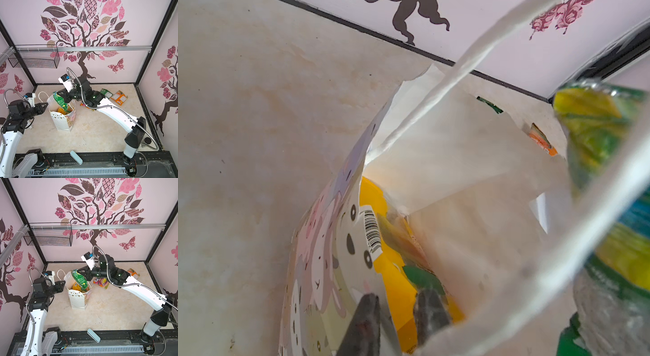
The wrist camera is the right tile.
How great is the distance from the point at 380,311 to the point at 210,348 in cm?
26.3

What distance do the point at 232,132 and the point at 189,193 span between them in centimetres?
8.2

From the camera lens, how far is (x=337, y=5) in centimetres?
54.0

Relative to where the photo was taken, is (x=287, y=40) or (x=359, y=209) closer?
(x=359, y=209)

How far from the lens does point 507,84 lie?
0.855 m

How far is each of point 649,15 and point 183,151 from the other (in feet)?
3.284

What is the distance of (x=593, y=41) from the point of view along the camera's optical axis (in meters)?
0.783

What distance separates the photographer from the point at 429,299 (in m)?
0.093

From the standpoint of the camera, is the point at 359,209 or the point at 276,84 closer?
the point at 359,209

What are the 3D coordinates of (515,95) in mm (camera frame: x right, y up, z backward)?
(273, 213, -820)

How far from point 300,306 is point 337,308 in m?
0.083

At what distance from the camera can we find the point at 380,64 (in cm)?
54.6

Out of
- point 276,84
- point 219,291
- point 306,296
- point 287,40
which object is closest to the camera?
point 306,296

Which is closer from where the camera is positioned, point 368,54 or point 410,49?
point 368,54

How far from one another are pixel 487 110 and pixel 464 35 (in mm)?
566

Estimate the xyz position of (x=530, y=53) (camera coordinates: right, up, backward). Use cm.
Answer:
(30.2, 30.6, -77.7)

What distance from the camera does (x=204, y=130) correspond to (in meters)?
0.329

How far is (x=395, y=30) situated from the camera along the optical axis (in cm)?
62.2

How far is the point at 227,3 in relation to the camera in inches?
15.86

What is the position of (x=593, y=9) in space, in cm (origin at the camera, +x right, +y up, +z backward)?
(41.7, 36.7, -69.0)

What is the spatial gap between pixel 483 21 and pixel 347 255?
2.178 ft

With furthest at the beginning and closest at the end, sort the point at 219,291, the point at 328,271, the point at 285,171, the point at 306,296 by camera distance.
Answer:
the point at 285,171 > the point at 219,291 > the point at 306,296 > the point at 328,271

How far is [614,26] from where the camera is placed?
2.462ft
